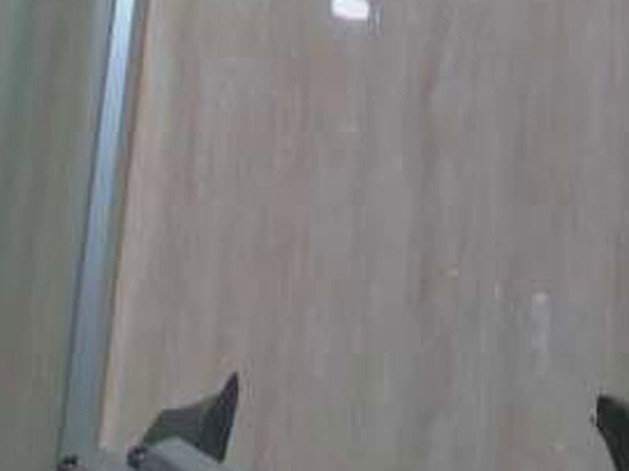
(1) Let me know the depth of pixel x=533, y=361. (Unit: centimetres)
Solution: 84.2
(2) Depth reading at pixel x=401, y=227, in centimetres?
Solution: 87.3
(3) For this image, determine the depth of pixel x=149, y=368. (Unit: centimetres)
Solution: 86.0
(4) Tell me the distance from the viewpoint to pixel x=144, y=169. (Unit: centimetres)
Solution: 89.5
